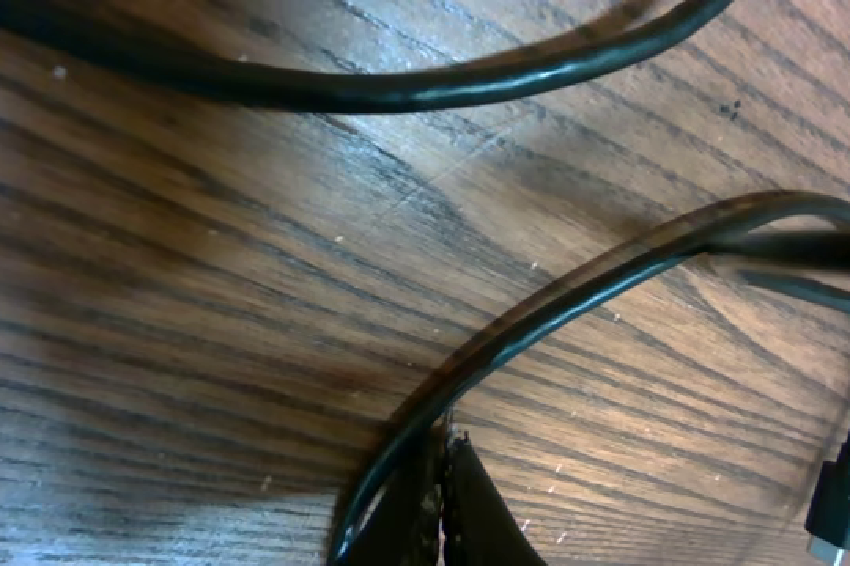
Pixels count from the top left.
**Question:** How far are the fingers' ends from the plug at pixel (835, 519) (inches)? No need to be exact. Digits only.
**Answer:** 5

